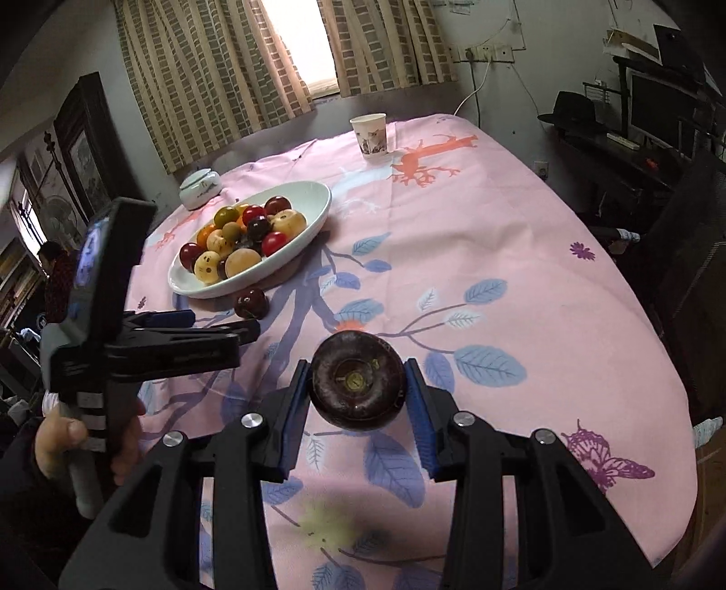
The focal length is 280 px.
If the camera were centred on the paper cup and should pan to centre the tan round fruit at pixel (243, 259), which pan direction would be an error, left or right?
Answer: right
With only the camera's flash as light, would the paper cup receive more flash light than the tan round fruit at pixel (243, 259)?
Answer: no
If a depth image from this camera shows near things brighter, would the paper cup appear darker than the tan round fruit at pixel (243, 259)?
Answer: yes
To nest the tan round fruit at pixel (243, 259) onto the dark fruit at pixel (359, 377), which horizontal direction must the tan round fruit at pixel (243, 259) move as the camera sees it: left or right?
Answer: right
